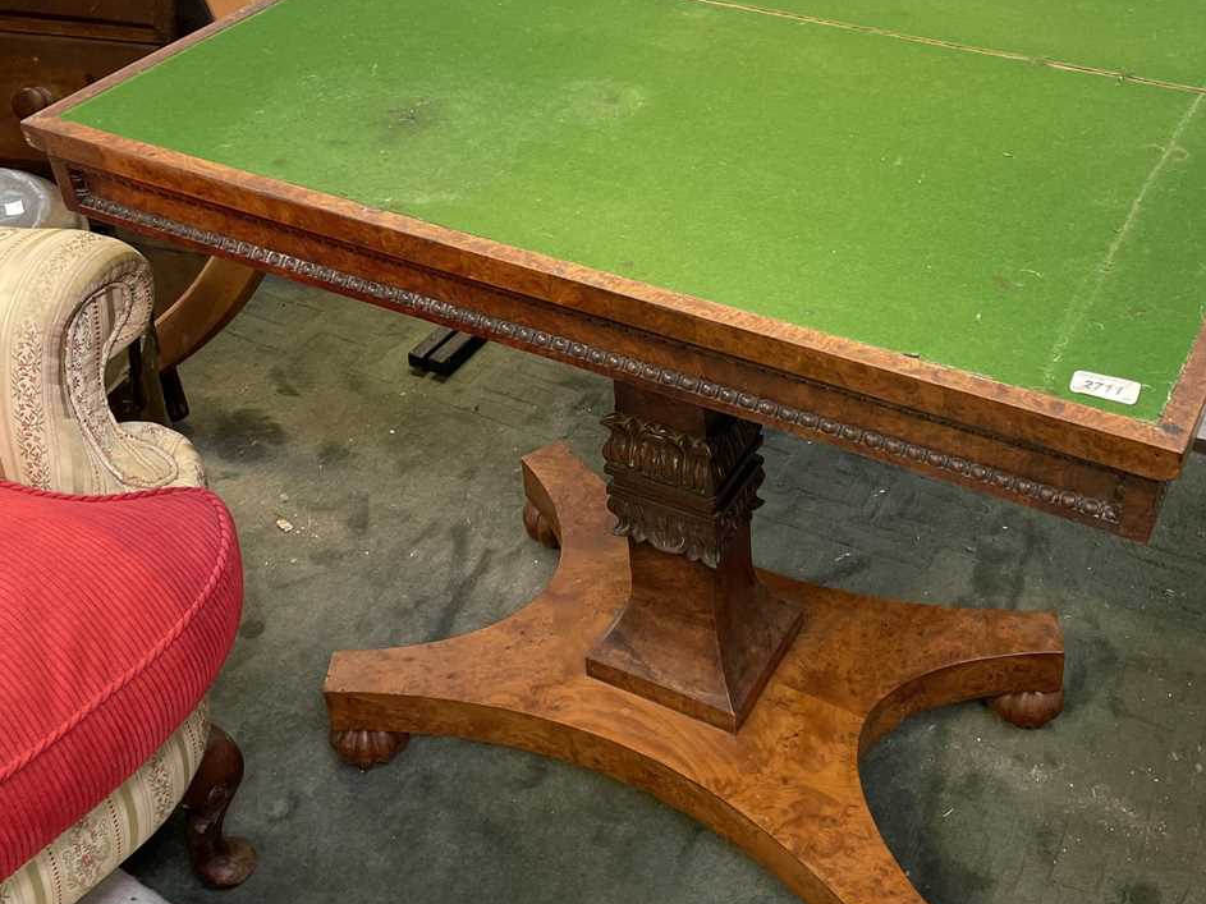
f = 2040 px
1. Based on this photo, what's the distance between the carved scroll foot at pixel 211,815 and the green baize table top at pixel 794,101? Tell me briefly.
~78 centimeters
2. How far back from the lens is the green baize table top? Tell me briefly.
About 157 centimeters from the camera.
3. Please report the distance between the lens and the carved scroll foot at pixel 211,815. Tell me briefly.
173 centimeters.
